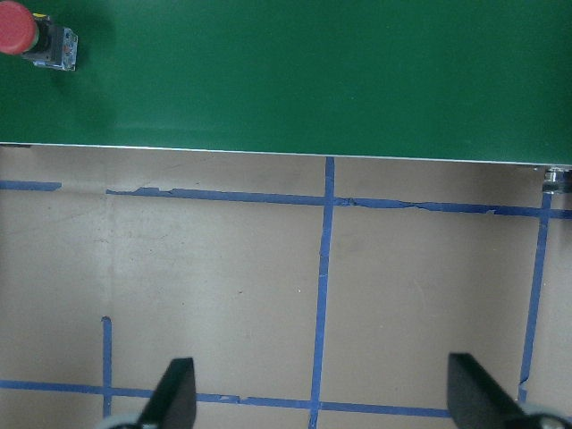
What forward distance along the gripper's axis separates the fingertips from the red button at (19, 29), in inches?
Approximately 6.7 inches.
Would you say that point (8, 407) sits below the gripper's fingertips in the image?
Yes.
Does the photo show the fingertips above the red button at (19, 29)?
No.
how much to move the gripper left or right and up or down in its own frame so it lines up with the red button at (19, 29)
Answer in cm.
Move the gripper 21.4 centimeters to the left and 17.9 centimeters up.
